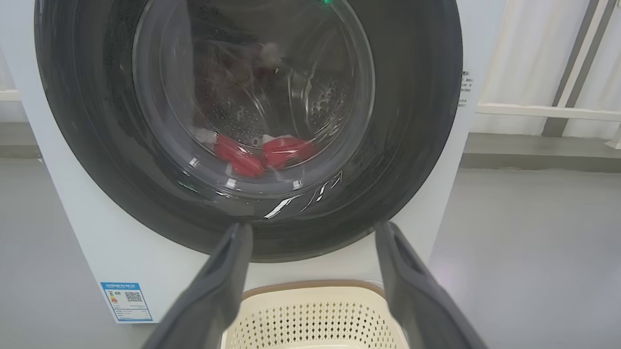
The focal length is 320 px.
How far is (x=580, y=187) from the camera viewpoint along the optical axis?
1.132 meters

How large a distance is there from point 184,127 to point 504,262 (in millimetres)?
813

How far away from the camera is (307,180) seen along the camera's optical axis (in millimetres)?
476

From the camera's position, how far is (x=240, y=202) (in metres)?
0.460

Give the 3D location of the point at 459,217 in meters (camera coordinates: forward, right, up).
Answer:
(0.962, 0.453, -0.133)

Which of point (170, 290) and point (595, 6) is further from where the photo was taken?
point (595, 6)

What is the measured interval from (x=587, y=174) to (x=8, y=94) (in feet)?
7.042

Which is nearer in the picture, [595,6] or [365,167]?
[365,167]

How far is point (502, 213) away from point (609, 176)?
0.641 m

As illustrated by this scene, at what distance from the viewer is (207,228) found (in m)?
0.449

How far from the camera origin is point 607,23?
117.1 centimetres

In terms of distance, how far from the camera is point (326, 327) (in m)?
0.577

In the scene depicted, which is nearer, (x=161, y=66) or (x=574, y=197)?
(x=161, y=66)

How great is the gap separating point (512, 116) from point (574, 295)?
3.195 ft

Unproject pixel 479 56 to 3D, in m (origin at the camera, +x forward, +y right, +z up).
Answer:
(0.386, 0.207, 0.145)

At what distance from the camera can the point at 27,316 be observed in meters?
0.617

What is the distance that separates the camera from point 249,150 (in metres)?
0.521

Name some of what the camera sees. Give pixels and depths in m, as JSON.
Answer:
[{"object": "white railing", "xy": [614, 82], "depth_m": 1.294}]
